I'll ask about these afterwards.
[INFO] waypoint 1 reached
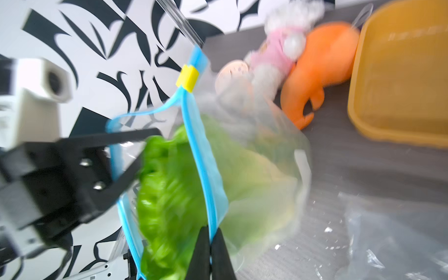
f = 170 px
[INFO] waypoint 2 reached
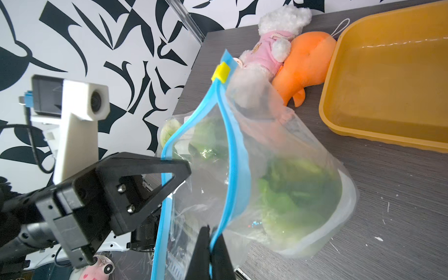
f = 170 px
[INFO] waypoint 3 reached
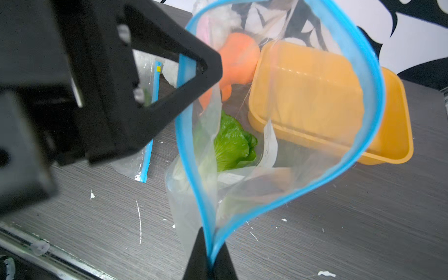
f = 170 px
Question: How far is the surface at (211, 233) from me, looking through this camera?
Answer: Around 0.081 m

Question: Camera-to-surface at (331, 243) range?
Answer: Around 0.341 m

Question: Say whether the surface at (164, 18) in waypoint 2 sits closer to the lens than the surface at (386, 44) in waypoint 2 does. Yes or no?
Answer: No

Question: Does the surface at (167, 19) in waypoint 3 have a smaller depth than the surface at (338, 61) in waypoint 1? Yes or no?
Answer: Yes

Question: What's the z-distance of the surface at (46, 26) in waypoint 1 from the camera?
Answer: Around 0.408 m

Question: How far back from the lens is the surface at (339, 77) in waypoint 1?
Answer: Around 0.350 m

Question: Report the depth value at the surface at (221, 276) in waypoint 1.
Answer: Around 0.060 m

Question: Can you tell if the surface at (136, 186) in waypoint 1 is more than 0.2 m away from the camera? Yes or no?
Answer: No

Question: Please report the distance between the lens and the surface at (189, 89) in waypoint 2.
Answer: Around 0.721 m

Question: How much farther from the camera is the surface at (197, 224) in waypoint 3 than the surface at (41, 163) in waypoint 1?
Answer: 0.213 m

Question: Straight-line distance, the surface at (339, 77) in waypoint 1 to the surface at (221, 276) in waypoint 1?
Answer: Around 0.409 m

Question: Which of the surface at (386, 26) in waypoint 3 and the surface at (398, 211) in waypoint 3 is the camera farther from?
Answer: The surface at (386, 26) in waypoint 3

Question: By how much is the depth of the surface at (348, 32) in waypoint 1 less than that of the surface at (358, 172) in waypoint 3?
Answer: 0.074 m

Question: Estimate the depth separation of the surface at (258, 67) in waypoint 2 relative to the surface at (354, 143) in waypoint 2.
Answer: Around 0.070 m

